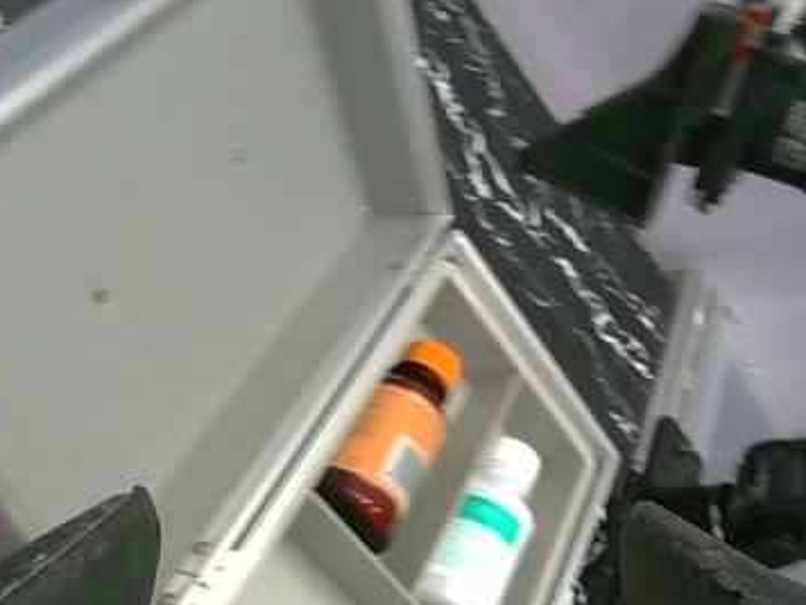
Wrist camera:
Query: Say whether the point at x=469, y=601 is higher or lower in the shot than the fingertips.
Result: The point at x=469, y=601 is lower in the shot.
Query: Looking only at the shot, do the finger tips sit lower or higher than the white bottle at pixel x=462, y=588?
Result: The finger tips are higher in the shot.
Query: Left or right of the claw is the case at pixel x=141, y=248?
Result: Left, no doubt.
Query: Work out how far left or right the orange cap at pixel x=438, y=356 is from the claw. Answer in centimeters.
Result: Looks like 2.0 centimeters right.
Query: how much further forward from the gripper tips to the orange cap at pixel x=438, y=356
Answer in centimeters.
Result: 19.1 centimeters or so.
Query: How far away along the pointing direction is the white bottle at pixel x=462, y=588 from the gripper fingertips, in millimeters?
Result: Around 99 millimeters forward.
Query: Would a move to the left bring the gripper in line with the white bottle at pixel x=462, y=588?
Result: No
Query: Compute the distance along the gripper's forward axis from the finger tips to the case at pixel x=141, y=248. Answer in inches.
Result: 5.7 inches along the approach axis.
